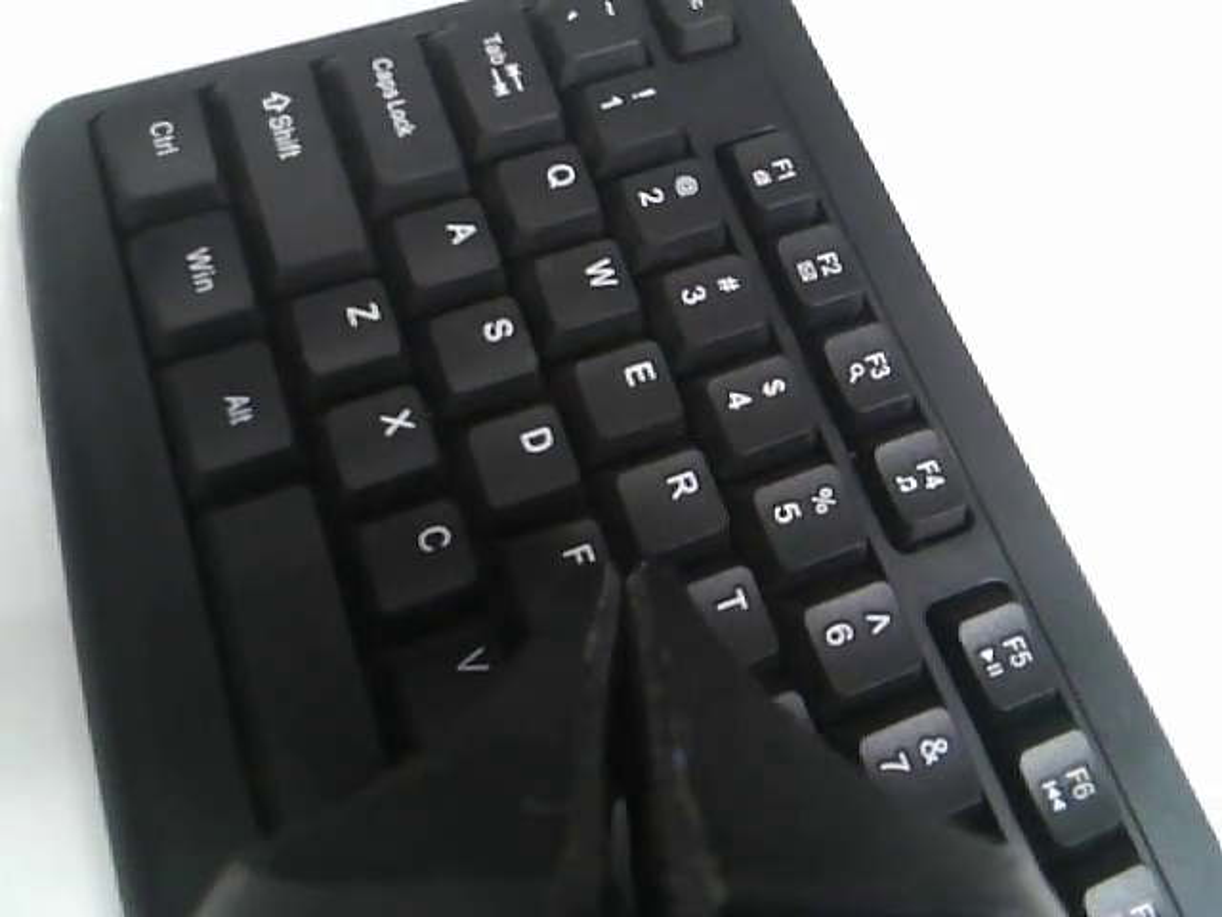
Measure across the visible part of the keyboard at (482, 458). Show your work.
Real size ~ 15.1 cm
Opposite edges: (50, 458), (1020, 458)
Apparent size = 1020 - 50 = 970 px
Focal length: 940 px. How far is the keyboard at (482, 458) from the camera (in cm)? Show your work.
Depth = focal length * real size / apparent size = 940 * 15.1 / 970 = 14.6 cm
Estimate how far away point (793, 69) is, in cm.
17.1
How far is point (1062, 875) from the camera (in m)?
0.131
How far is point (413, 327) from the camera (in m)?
0.149
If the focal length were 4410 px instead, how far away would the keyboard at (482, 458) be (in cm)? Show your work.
Depth = focal length * real size / apparent size = 4410 * 15.1 / 970 = 68.7 cm
